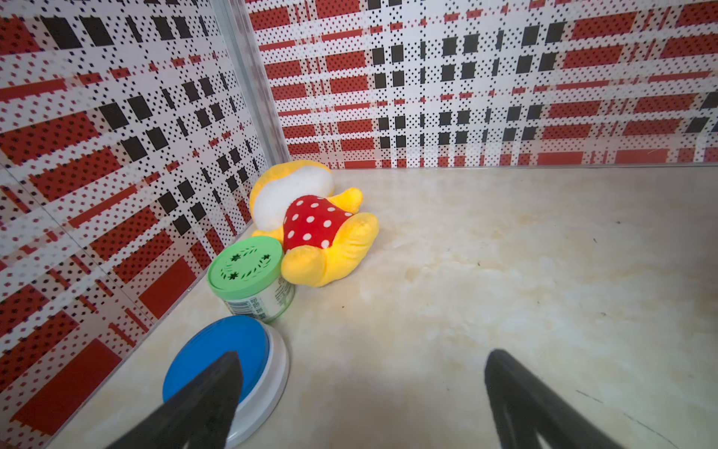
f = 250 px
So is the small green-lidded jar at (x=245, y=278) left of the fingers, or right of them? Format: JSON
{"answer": "left"}
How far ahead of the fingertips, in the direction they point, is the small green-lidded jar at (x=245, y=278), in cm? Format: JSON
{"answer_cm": 11.7}
